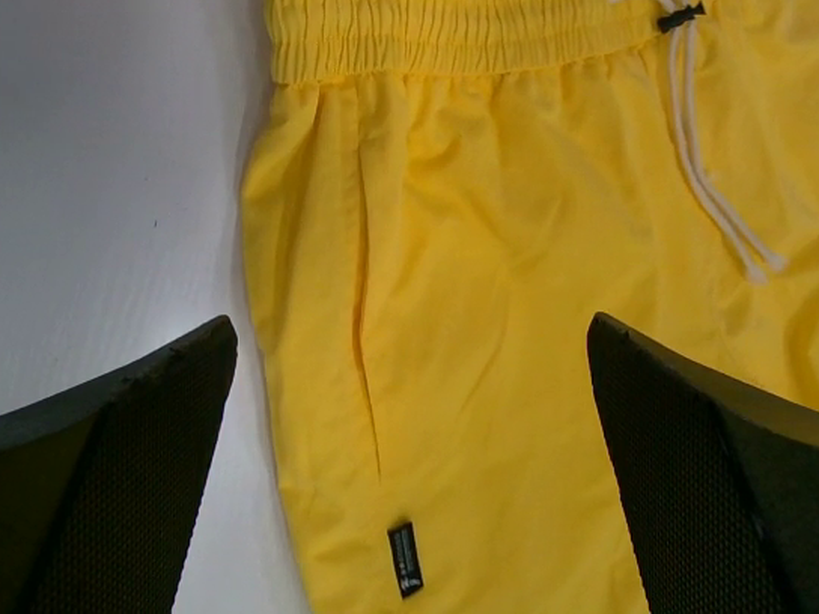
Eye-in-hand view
Is it true that the white drawstring is anywhere but the right half of the image? -> no
As the wrist camera sees it, which direction, left or right, takes the gripper away from contact with the white drawstring? -> left
